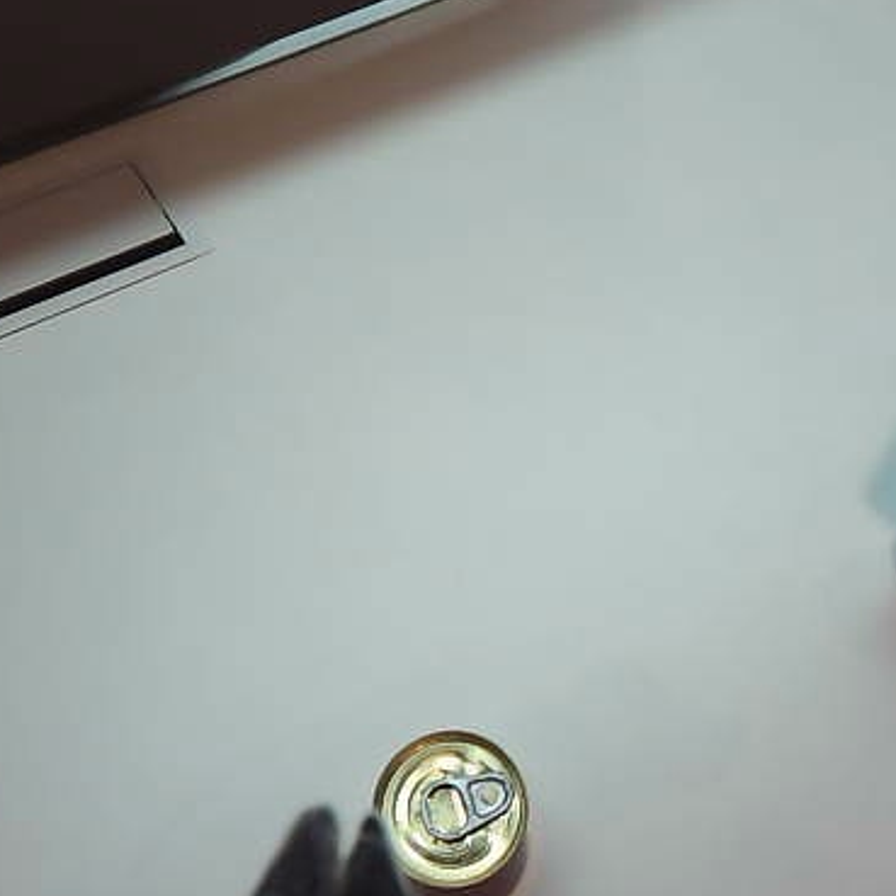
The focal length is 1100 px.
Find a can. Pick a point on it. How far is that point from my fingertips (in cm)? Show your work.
Where the fingertips would meet: pixel (342, 857), depth: about 9.5 cm
Can: pixel (448, 790), depth: about 35.5 cm
Forward = object depth - fingertip depth = 35.5 - 9.5 = 26.0 cm
Right of the fingertips: about 0.8 cm
Down from the fingertips: about 8.2 cm
Straight-line distance = sqrt(forward^2 + right^2 + down^2) = sqrt(26.0^2 + 0.8^2 + 8.2^2) = 27.3 cm
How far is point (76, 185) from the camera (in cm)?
69.5
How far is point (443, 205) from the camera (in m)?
0.658
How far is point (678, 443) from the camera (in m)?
0.530
